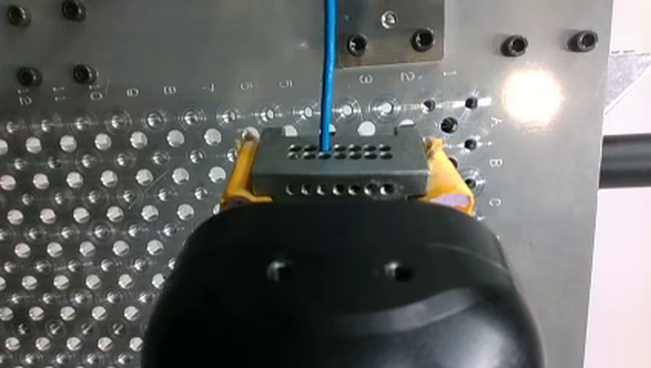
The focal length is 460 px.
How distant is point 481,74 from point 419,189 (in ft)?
0.43

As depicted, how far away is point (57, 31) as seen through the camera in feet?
0.77

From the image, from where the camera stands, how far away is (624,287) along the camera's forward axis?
0.27 metres

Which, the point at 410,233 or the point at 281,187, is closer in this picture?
the point at 410,233

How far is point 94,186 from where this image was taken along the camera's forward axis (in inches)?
9.95

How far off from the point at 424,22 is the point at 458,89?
0.118 feet

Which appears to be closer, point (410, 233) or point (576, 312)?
point (410, 233)

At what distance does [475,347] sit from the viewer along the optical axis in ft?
0.21

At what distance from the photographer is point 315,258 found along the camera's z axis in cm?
7.5

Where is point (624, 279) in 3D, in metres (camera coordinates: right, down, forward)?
(0.176, 0.053, 0.270)

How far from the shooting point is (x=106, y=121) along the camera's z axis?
0.799ft

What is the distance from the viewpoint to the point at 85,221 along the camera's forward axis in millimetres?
258

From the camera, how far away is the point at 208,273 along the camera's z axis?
0.07 meters

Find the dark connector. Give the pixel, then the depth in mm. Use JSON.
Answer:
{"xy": [338, 154], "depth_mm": 119}

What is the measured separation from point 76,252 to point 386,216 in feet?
0.78

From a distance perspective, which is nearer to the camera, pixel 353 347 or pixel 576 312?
pixel 353 347

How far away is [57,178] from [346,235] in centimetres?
23.0

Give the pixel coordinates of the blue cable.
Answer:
(330, 69)

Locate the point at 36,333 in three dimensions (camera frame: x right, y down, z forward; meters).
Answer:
(-0.174, 0.087, 0.278)
